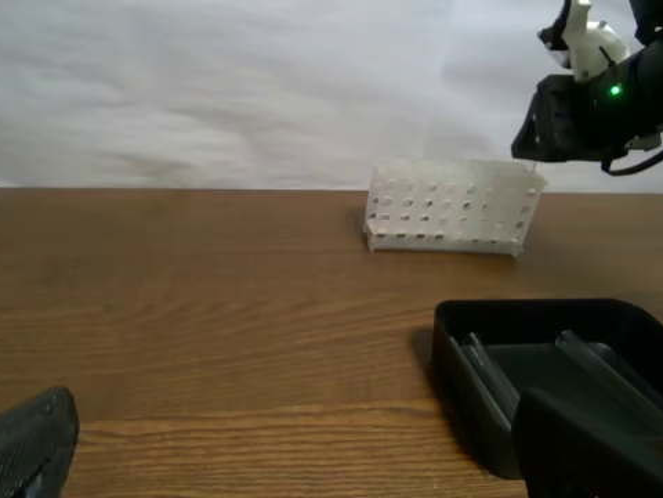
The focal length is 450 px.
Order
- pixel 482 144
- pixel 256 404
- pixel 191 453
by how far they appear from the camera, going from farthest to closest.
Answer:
pixel 482 144
pixel 256 404
pixel 191 453

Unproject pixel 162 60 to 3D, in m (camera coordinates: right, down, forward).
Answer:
(-0.205, -0.228, 0.524)

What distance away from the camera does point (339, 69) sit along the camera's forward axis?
0.570m

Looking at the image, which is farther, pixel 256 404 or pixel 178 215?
pixel 178 215

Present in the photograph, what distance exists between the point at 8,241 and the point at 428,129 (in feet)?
1.770

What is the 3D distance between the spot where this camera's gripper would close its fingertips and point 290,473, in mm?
199

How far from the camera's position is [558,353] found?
39.3 centimetres

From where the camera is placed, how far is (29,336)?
33.6cm

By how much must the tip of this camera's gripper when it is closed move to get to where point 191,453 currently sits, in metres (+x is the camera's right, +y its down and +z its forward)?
(-0.079, 0.091, 0.173)

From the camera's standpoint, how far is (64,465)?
0.291 ft

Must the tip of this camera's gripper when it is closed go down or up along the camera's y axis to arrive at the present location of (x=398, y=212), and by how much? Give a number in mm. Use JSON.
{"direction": "up", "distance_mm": 76}

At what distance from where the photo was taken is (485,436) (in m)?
0.288

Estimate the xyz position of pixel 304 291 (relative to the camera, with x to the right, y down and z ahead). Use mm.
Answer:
(-27, 41, 432)

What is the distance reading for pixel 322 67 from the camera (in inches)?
22.22

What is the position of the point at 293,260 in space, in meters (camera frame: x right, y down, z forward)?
(-0.041, 0.013, 0.477)

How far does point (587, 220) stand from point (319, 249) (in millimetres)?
397

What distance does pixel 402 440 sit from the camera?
0.299m

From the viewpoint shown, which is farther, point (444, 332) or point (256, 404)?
point (444, 332)

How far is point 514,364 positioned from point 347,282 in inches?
6.47

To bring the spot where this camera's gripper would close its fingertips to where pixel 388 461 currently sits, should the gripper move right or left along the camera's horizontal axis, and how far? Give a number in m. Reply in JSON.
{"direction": "right", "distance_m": 0.044}

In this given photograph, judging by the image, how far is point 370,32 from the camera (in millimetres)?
555

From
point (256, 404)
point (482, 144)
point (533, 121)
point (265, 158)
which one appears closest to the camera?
point (256, 404)

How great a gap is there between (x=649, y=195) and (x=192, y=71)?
72.6 centimetres

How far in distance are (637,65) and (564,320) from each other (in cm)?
20.1

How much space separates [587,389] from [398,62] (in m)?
0.425

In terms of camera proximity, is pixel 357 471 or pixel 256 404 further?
pixel 256 404

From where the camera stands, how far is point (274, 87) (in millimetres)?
566
